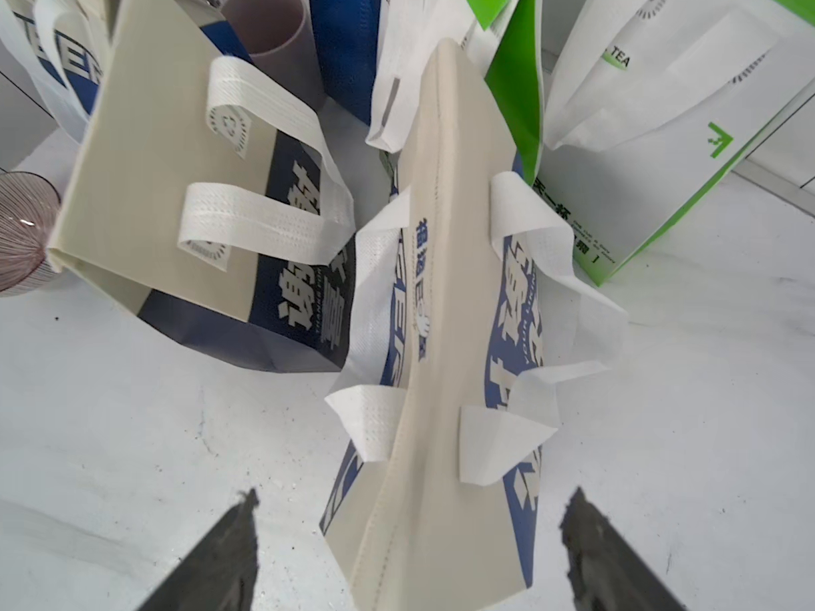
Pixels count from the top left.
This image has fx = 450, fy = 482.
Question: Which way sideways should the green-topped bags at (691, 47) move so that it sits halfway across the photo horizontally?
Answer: left

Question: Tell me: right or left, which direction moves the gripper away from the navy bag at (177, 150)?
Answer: right

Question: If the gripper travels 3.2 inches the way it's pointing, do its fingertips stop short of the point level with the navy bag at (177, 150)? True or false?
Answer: true

